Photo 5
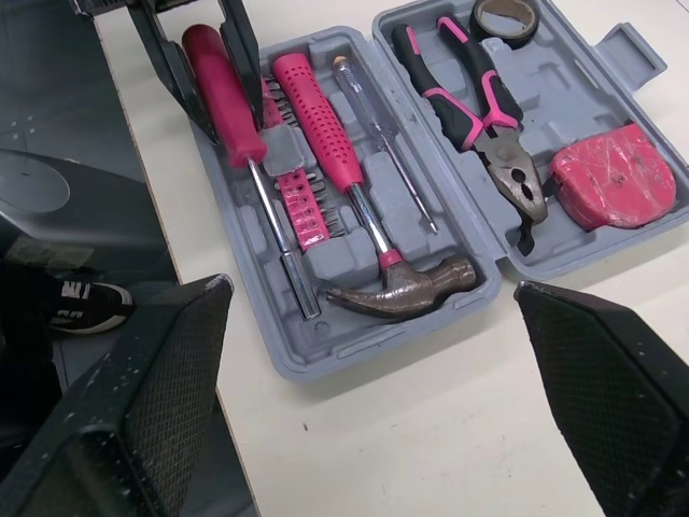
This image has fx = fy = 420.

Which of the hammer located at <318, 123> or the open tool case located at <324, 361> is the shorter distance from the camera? The open tool case
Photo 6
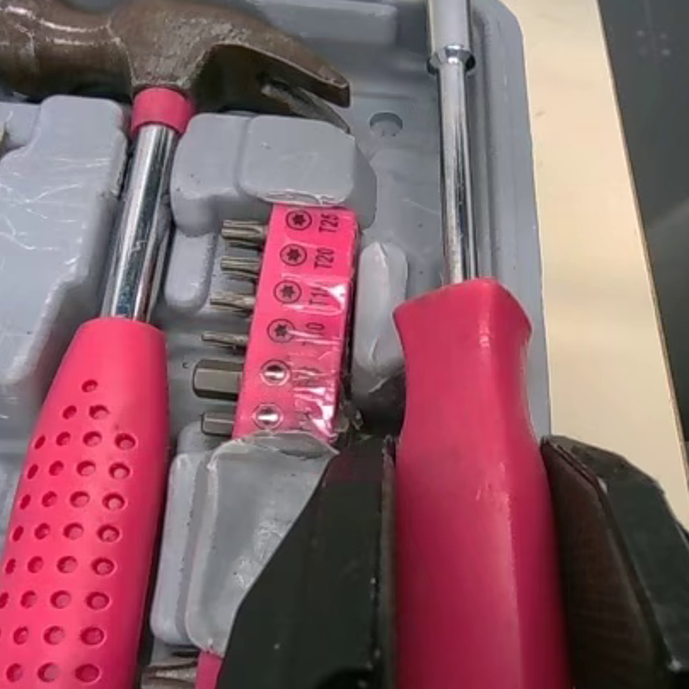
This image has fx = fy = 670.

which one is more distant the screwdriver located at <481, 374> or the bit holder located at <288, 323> The bit holder
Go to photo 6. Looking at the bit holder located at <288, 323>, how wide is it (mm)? 17 mm
